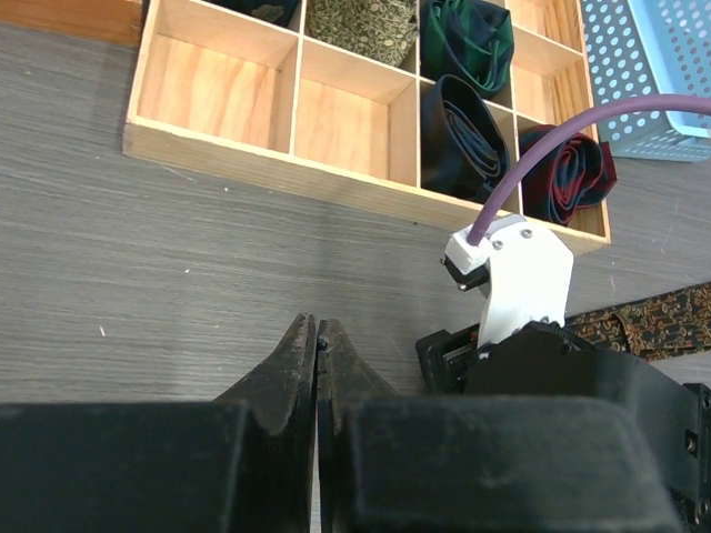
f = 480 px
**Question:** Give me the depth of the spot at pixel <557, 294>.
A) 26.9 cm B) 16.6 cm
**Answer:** A

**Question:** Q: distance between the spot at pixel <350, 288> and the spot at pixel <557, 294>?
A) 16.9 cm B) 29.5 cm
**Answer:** A

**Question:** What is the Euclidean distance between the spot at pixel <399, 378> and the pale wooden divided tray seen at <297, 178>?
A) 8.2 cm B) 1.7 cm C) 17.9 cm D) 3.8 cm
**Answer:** C

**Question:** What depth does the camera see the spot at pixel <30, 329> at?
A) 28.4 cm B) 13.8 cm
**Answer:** A

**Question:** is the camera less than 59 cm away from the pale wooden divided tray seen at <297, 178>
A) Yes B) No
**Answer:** A

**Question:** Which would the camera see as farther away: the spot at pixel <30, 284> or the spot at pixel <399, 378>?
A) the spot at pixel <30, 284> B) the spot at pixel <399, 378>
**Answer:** B

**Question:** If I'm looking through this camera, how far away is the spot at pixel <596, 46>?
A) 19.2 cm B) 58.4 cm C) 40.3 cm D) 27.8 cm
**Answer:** B

